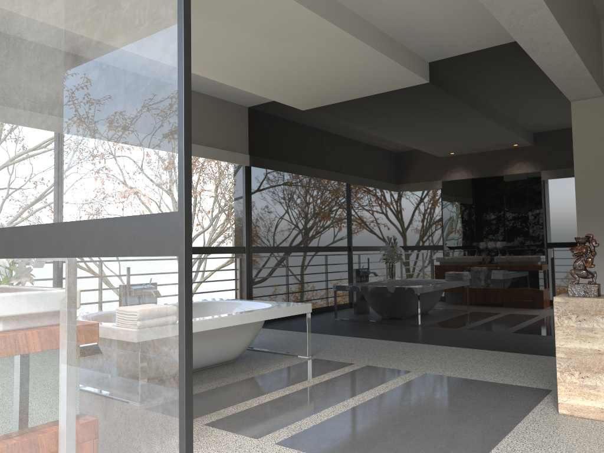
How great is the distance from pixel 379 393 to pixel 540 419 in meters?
1.05

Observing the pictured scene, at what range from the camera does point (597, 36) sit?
174 inches

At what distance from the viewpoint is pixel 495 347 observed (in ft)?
16.7

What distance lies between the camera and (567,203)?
474 cm

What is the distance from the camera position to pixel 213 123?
21.9ft

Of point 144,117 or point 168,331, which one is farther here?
point 144,117

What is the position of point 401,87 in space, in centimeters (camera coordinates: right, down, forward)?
(110, -147, 576)

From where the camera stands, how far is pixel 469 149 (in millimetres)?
5307

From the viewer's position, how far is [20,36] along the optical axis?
13.0 ft

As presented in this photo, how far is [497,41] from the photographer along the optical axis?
5078mm

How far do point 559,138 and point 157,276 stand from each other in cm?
396

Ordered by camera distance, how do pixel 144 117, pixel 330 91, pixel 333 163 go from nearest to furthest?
pixel 144 117 < pixel 330 91 < pixel 333 163

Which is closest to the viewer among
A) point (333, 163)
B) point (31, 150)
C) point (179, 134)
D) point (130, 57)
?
point (179, 134)

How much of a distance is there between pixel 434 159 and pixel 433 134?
0.27 m

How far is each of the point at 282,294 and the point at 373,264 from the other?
1.39 m

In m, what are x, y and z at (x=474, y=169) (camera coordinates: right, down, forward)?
(1.74, -0.52, 5.27)

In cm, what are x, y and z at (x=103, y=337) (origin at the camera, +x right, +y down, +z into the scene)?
(-87, 51, 230)

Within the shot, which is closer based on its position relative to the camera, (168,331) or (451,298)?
(168,331)

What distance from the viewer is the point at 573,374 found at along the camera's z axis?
3.08 metres

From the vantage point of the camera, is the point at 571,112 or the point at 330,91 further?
the point at 330,91

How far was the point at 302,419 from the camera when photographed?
10.2ft

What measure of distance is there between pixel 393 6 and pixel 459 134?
1.63m

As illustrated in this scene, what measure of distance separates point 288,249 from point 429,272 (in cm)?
192
